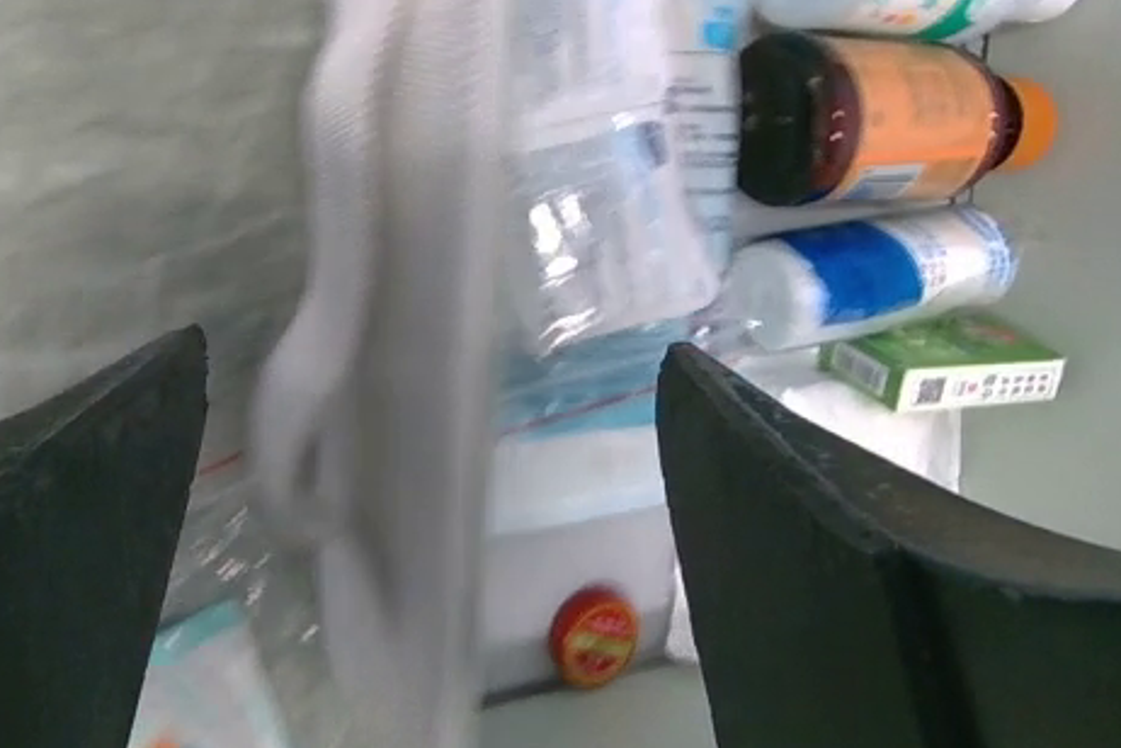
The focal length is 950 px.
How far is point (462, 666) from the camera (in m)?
0.161
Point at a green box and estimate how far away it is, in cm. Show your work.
Location: (964, 358)
Endpoints: (826, 369), (1056, 352)
Apparent size = √((1056 - 826)² + (369 - 352)²) = 231 px
Actual size ≈ 6.9 cm
Distance from the camera = focal length × actual size / apparent size = 950 × 6.9 / 231 = 28.4 cm
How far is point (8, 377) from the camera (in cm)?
20.2
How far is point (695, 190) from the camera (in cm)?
23.5
